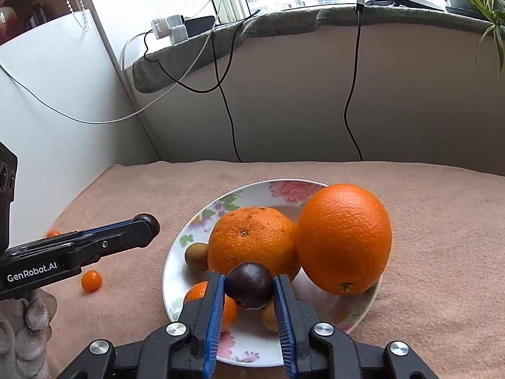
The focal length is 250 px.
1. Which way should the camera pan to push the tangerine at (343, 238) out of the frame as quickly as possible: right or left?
left
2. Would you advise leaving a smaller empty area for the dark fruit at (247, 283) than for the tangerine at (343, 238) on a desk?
yes
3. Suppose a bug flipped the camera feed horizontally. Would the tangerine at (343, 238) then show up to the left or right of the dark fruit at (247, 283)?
left
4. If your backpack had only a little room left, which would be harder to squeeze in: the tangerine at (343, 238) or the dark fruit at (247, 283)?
the tangerine
